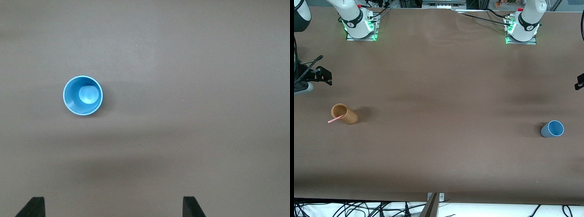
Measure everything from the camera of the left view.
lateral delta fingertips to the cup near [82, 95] 10.0cm left
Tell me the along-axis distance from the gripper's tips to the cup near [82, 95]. About 39.8cm
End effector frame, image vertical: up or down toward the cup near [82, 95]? Up
